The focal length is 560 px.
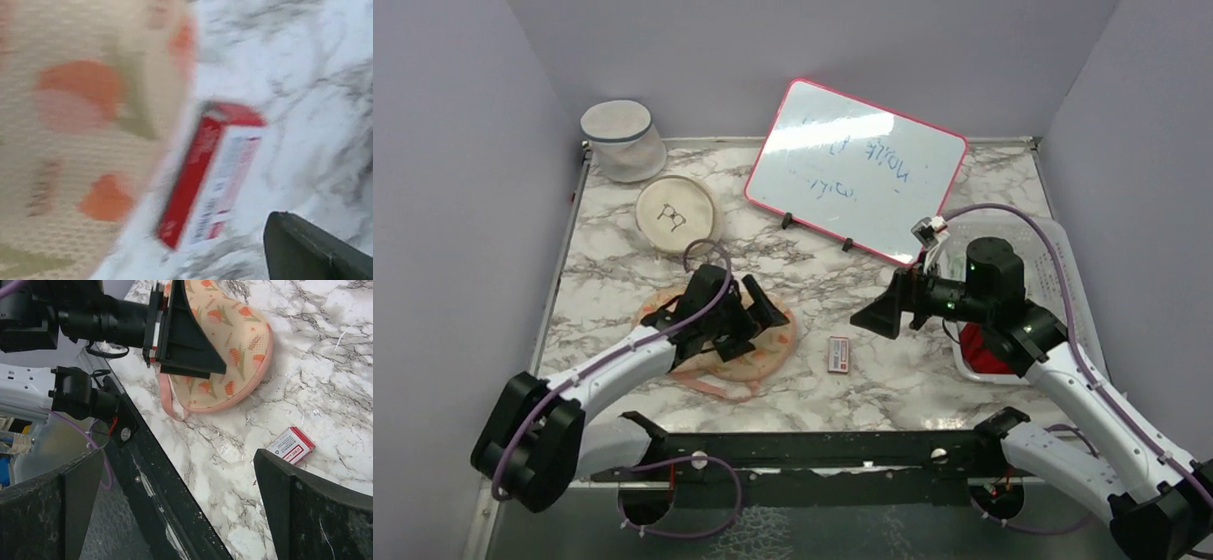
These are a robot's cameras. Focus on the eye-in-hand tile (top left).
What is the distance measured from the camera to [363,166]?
46.8cm

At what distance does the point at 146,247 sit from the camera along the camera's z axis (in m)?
0.28

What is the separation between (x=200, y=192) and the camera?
10.34 inches

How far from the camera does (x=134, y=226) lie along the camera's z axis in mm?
264

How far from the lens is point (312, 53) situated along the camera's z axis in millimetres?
321

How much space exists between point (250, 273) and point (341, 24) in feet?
0.58

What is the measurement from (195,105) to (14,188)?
0.412ft

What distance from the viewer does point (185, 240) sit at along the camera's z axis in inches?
10.70

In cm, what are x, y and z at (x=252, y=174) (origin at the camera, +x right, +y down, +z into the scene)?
(3.7, 2.0, 33.1)

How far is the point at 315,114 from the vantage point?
357 mm

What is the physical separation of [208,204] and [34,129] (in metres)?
0.14

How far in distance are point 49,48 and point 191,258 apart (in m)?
0.21

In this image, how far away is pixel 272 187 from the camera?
0.36 meters

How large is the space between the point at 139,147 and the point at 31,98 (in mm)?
45

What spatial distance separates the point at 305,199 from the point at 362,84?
0.09m

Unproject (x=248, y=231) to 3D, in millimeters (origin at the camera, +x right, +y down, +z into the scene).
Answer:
(38, 58, 361)

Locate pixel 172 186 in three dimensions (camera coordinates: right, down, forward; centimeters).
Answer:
(-0.7, 2.3, 27.2)

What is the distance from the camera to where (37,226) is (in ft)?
0.52
